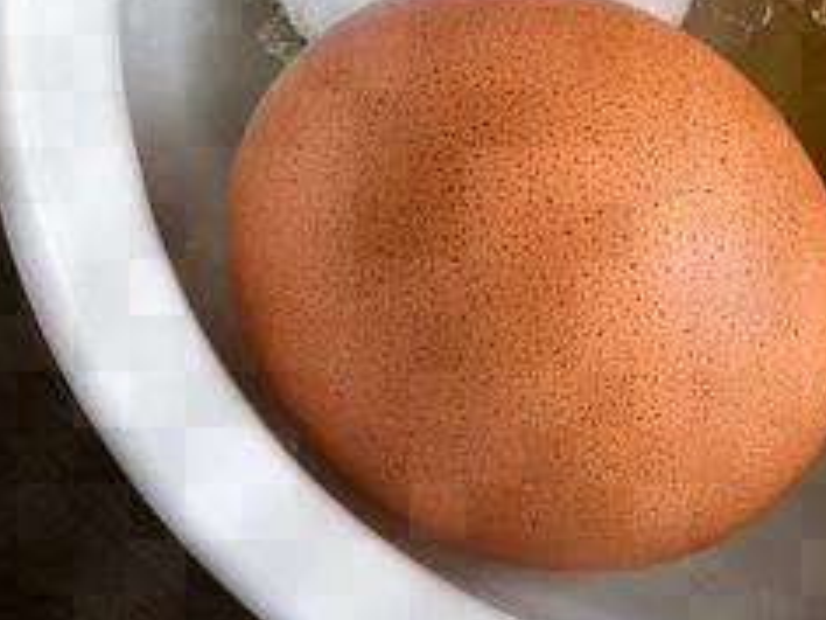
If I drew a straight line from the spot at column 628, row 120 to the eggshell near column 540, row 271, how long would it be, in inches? 0.5 inches
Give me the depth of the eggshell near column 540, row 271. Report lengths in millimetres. 396 millimetres
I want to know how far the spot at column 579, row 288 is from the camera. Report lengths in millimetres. 397 millimetres
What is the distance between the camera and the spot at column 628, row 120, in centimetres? 40.2 centimetres
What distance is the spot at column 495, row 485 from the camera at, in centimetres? 40.5 centimetres
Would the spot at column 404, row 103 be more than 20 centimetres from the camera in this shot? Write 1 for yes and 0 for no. 1
